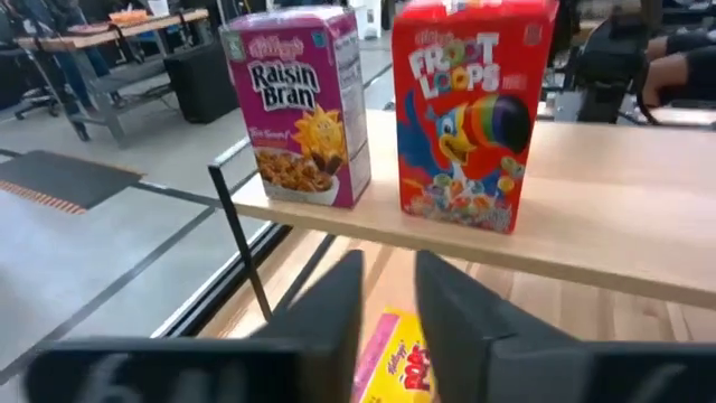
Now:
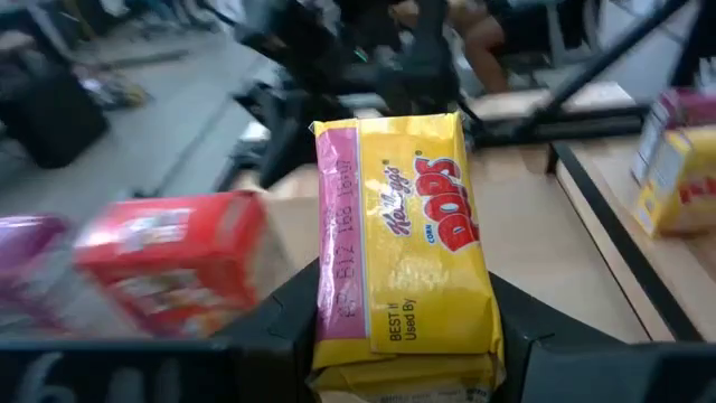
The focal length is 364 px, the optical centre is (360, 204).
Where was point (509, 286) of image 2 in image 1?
on the gripper
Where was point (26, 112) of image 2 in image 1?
[189, 72]
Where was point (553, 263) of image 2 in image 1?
out of view
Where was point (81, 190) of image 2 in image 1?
[211, 145]
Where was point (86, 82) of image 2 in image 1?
hidden
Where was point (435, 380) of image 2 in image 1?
moved
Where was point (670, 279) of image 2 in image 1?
out of view
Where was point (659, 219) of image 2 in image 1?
out of view
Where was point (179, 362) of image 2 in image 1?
on the gripper
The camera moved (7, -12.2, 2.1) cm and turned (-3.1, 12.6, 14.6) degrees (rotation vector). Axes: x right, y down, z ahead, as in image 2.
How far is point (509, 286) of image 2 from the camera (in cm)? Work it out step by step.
Match in image 1: it moves with the camera, so can't triangulate
Depth ≈ 8.1 cm
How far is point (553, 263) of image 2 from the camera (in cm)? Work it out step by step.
Match in image 1: out of view, so can't triangulate
Depth ≈ 25.1 cm
